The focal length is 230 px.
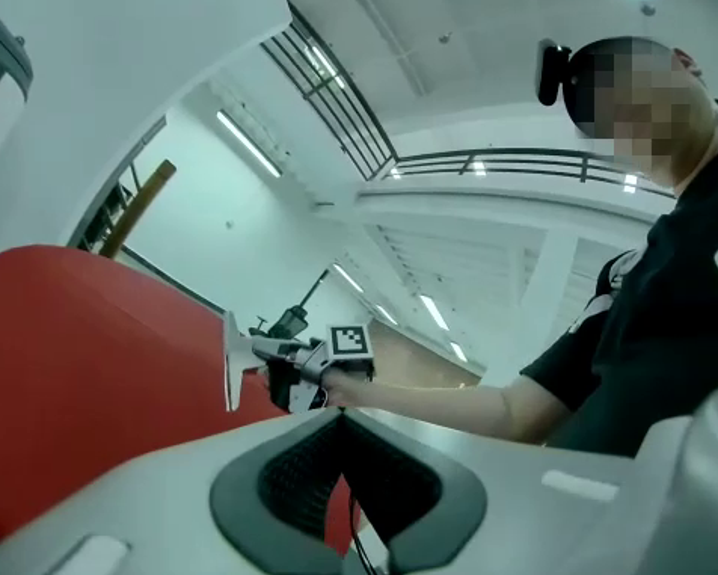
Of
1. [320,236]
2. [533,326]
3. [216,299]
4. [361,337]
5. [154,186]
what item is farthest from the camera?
[320,236]

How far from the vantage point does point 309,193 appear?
397.4 centimetres

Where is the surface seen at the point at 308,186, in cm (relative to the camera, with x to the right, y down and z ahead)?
(-86.1, -178.4, 377.0)

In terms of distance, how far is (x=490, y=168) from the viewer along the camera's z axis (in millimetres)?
2345

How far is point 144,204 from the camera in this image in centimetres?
153.6

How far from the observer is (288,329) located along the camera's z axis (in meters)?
3.680

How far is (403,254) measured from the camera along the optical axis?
4.006 m

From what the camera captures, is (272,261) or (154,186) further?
(272,261)

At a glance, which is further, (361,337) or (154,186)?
(154,186)

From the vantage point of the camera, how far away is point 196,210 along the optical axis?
2862mm

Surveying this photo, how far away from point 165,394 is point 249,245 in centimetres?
370.9

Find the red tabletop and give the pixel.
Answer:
(65, 359)

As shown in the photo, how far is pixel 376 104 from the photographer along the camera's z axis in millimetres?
4473

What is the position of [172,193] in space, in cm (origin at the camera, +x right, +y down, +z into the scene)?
(-261.9, -139.1, 254.7)

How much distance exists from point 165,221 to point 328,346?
3.697 meters

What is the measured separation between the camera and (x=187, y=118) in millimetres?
2352

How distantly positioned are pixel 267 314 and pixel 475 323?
4.068 m

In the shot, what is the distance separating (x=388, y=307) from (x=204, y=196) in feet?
14.180
